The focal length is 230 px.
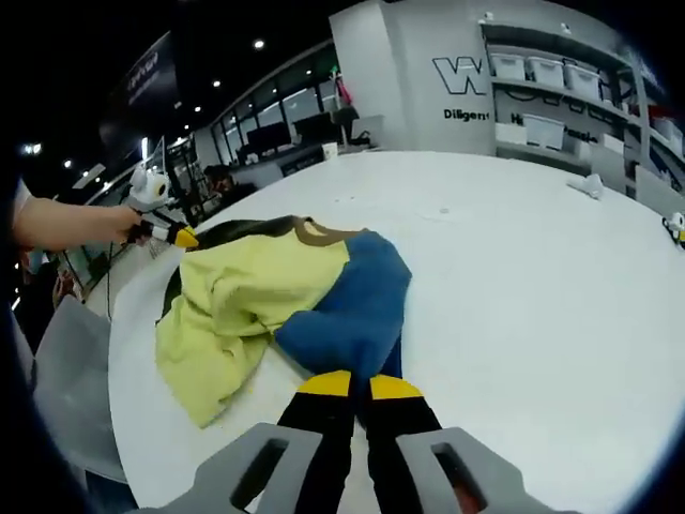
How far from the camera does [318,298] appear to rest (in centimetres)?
21.7

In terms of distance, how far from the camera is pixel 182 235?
313 millimetres

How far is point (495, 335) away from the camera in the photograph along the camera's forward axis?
160 mm

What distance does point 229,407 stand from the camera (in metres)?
0.146

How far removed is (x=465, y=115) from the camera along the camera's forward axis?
1.775 m

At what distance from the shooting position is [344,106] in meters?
2.138

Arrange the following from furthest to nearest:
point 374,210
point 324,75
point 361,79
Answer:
point 324,75, point 361,79, point 374,210

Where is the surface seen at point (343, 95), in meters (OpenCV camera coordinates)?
(-0.141, -1.991, 2.057)

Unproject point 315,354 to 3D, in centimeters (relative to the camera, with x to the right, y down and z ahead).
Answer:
(-2.7, 5.9, 14.5)

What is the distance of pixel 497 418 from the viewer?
0.349 ft

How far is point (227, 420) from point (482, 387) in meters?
0.204

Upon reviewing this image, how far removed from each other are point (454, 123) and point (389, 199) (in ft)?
7.457

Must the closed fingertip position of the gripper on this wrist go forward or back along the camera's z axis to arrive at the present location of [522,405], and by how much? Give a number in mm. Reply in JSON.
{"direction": "back", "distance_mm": 22}

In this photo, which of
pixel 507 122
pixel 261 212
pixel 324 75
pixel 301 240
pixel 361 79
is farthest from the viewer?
pixel 324 75

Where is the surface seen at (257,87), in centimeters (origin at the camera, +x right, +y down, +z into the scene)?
(-215.3, -398.8, 343.8)

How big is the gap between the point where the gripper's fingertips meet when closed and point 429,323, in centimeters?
8.0

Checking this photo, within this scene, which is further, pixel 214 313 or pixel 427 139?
pixel 427 139

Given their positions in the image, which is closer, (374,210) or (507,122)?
(374,210)

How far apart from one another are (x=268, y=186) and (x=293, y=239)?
59.7 centimetres

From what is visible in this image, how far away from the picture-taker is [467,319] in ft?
0.591

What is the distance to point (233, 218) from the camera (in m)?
0.560

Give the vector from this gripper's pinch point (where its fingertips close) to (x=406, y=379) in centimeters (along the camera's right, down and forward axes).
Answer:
(2.6, 2.7, 2.3)

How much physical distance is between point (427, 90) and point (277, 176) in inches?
74.33

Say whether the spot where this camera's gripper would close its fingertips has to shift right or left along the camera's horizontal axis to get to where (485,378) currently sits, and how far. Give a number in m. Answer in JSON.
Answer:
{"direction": "right", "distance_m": 0.085}

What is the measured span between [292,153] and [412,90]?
4.993 feet

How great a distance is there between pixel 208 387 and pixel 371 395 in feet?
0.513

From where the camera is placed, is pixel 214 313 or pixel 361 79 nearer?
pixel 214 313
